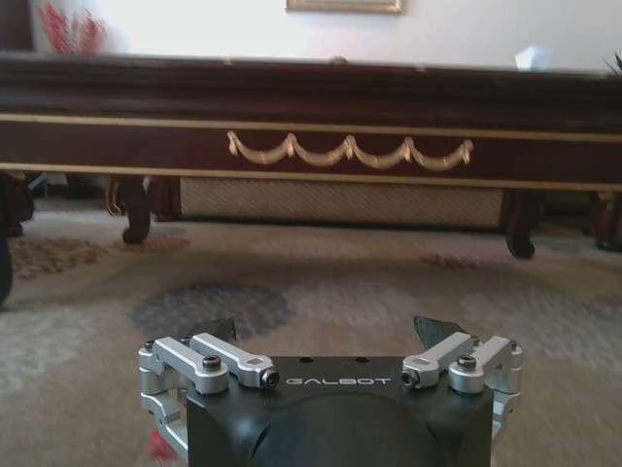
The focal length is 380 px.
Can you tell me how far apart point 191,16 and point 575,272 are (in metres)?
2.72

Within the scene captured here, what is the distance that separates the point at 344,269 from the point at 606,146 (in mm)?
744

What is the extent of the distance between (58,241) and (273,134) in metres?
1.17

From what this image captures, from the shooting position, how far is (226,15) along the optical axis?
261.1cm

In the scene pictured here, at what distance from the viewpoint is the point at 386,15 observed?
2584 mm

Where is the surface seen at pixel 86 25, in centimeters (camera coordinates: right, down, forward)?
(-150.3, -143.7, 257.9)

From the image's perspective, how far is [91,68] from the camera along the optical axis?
2.148 ft

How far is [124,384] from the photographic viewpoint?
22.61 inches

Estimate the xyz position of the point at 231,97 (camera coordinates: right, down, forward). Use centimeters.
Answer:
(-13.4, -24.9, 68.3)

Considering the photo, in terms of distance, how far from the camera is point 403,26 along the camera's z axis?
2.59m

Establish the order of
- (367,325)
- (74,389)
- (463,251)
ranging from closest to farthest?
(74,389) < (367,325) < (463,251)

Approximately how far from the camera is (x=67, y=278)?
104.4cm

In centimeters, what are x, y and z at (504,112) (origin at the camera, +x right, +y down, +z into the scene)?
(35.9, -22.3, 68.2)

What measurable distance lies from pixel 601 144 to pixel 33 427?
100.4cm

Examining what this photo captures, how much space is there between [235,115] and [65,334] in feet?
1.73

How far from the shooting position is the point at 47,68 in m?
0.66

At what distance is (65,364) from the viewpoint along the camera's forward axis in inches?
24.54

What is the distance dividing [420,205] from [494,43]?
1.55 meters

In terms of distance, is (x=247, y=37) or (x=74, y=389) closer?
(x=74, y=389)

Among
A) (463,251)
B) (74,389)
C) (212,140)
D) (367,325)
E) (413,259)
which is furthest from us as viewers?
(463,251)

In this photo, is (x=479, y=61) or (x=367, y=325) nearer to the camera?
(x=367, y=325)

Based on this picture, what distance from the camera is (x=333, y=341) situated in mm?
732

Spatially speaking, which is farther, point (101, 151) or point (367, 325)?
point (367, 325)
